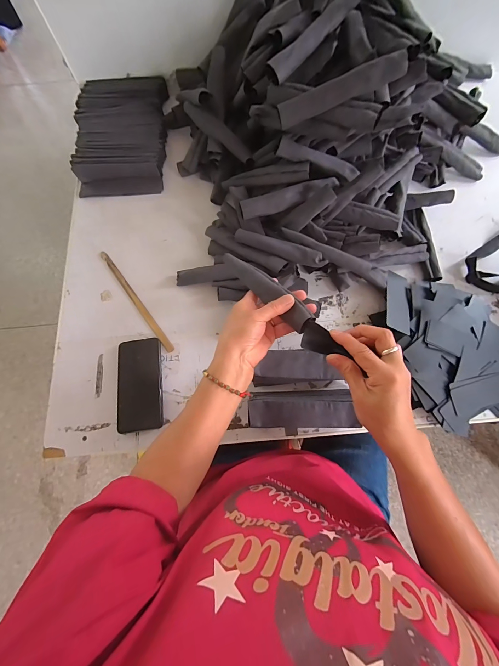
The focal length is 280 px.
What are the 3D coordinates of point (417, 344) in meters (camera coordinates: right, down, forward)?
(0.292, 0.021, 0.489)

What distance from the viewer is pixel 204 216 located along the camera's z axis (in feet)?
2.020

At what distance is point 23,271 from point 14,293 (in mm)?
129

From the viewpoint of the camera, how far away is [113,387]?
51.2 centimetres

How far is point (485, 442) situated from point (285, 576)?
1397 millimetres

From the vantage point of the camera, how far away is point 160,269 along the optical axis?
0.589 metres

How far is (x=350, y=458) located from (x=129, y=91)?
0.974 m

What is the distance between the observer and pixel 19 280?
1473 mm

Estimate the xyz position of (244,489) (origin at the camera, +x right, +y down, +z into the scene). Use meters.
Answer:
(-0.006, 0.186, 0.333)

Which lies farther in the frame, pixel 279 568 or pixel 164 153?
pixel 164 153

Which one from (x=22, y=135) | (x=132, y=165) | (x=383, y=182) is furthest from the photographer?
(x=22, y=135)

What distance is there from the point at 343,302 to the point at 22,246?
1.778 meters

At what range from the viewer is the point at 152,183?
0.640 meters

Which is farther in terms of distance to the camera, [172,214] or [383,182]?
[172,214]

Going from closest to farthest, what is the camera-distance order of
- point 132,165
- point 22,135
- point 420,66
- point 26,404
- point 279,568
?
point 279,568 → point 420,66 → point 132,165 → point 26,404 → point 22,135

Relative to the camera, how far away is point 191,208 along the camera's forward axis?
24.65 inches

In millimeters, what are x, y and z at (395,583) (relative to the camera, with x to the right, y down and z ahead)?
(122, 209, 234)

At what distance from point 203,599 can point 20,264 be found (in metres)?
1.842

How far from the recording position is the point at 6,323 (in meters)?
1.375

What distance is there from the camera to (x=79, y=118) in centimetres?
66.4

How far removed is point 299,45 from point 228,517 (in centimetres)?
67.7

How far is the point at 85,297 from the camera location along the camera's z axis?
0.570 m

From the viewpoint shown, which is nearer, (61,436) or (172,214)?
(61,436)
